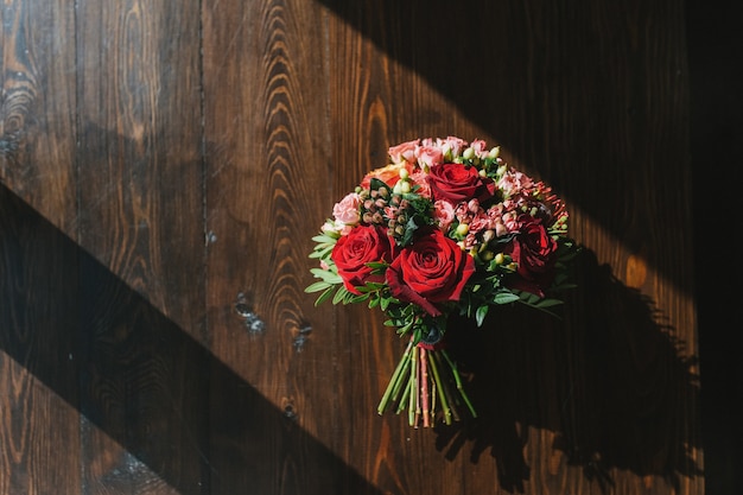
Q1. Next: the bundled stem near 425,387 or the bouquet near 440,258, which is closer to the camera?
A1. The bouquet

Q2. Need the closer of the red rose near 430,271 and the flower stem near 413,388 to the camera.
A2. The red rose

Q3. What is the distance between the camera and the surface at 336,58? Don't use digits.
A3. Four feet

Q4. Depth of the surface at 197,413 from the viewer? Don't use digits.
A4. Four feet

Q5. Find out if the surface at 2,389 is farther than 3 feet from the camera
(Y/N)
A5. Y

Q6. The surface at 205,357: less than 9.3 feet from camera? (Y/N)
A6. Y

